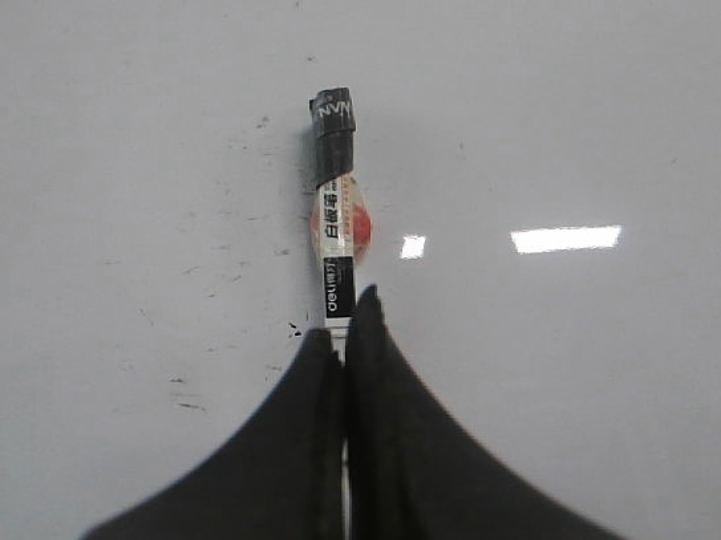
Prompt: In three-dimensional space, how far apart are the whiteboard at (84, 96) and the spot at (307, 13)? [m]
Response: roughly 0.12 m

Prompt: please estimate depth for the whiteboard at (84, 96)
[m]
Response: roughly 0.33 m

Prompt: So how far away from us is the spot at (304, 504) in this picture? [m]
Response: roughly 0.07 m

